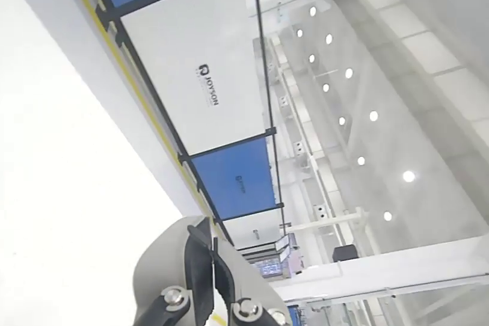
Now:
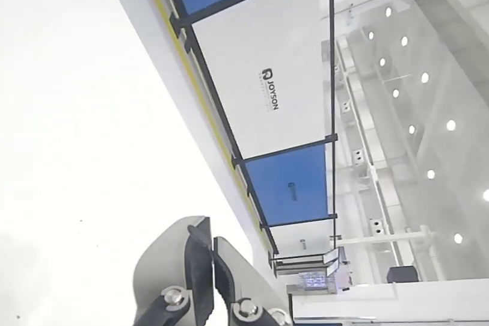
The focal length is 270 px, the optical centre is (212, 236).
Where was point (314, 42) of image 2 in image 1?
[246, 39]
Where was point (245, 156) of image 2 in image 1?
[190, 152]
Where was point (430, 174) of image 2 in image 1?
[360, 160]
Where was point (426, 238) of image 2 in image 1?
[361, 218]
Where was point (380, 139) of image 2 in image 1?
[316, 130]
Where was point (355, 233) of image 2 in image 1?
[302, 220]
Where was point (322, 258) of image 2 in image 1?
[274, 246]
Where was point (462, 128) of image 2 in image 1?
[382, 118]
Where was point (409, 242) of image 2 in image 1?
[348, 223]
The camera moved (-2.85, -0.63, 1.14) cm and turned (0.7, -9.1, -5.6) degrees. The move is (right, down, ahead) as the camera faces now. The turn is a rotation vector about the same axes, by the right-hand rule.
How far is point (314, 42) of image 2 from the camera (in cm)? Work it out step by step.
Same point in image 1: (246, 39)
Lens distortion: small
Corrected for the turn = (246, 39) rotated by (-0.7, 9.1, 5.6) degrees = (310, 43)
Parallax in x = 310 − 314 = -4 px, too small to triangulate
Estimated depth ≈ 174.5 cm
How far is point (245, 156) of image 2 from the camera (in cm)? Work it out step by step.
Same point in image 1: (190, 152)
Lens distortion: small
Corrected for the turn = (190, 152) rotated by (-0.7, 9.1, 5.6) degrees = (241, 156)
Parallax in x = 241 − 245 = -4 px, too small to triangulate
Estimated depth ≈ 263.5 cm
